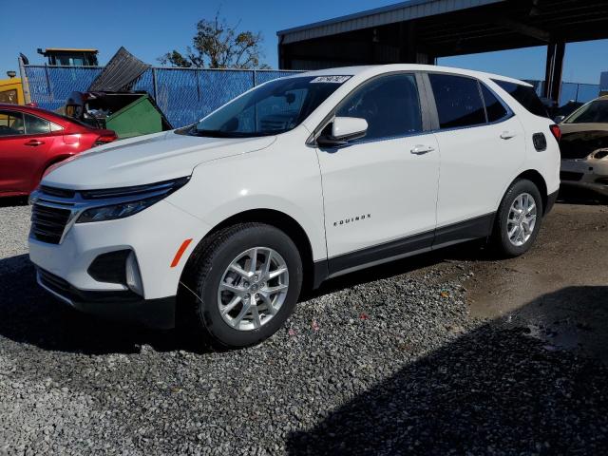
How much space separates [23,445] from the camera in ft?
7.67

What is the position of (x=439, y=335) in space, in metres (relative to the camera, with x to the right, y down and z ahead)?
(0.89, 0.71, 3.34)

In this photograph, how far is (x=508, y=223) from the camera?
15.4ft

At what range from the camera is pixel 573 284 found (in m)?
4.17

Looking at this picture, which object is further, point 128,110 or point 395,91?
point 128,110

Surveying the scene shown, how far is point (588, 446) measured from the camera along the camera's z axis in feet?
7.30

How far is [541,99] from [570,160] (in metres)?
2.30

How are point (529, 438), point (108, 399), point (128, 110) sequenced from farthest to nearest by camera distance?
1. point (128, 110)
2. point (108, 399)
3. point (529, 438)

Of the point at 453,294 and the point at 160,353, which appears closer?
the point at 160,353

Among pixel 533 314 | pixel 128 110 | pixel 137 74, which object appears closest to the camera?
pixel 533 314

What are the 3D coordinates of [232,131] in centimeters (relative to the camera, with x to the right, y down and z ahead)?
(-53, -71, 377)

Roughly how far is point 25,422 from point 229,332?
1123 millimetres

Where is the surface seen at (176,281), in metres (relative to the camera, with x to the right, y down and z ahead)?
(-0.71, 0.30, 2.85)

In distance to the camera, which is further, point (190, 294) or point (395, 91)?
point (395, 91)

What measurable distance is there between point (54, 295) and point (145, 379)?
30.7 inches

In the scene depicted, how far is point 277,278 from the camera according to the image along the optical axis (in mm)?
3244

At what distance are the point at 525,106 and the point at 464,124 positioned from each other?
1.03 m

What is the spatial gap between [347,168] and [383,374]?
134cm

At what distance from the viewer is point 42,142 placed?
24.6ft

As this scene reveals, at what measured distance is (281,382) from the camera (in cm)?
284

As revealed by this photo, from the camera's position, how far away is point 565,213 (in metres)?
6.67

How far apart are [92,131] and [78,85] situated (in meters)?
7.29

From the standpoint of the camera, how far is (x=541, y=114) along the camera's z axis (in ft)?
16.4
